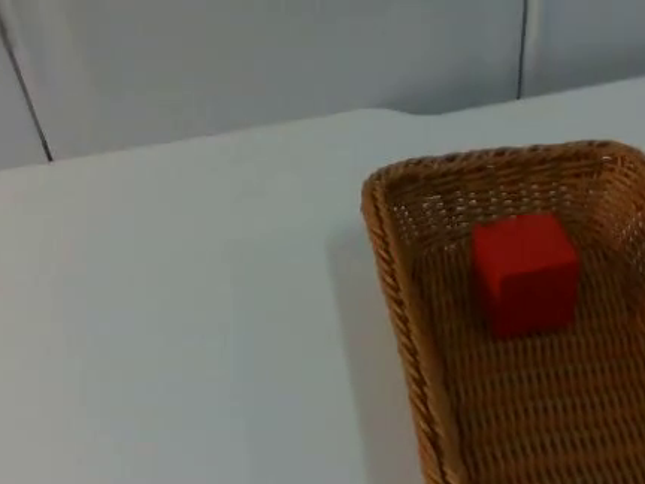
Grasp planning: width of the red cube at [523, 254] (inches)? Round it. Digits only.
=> 2
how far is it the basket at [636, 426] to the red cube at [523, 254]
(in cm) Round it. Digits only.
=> 11
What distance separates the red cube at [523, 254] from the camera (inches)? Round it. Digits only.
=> 20
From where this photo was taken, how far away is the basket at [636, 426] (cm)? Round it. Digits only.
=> 50
